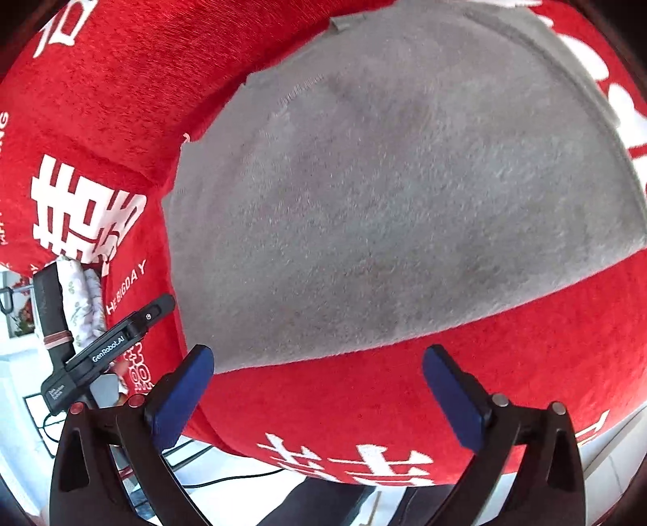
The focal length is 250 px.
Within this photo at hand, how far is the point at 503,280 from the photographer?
0.103m

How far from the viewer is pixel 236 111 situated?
21.3 cm

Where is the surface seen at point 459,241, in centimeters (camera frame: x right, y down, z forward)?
(7.2, -1.7, 11.3)

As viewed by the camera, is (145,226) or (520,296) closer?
(520,296)

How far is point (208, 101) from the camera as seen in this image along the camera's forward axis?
0.242m

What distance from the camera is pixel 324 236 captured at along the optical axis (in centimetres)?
14.4

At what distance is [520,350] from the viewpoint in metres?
0.114

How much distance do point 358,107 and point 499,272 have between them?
122 mm

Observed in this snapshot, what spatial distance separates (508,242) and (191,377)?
0.160 m

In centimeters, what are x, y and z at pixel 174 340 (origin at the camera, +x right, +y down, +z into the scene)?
(-23.4, 10.7, 34.6)

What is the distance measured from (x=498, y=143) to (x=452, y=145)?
0.029 meters

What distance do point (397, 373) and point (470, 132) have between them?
0.156 meters

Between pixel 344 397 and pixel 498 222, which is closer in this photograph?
pixel 498 222

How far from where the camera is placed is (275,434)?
21.6cm

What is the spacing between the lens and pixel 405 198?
0.121 m

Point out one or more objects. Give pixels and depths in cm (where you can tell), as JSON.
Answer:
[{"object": "red cloth", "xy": [404, 405], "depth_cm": 15.2}, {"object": "black cable", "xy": [247, 476]}]

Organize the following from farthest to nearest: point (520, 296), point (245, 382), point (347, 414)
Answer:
point (245, 382)
point (347, 414)
point (520, 296)

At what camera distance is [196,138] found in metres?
0.295
